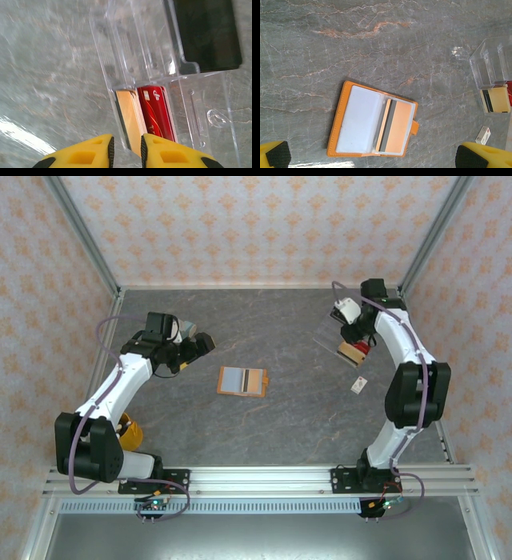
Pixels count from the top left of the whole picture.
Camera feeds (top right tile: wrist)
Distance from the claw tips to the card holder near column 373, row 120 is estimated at 0.17m.
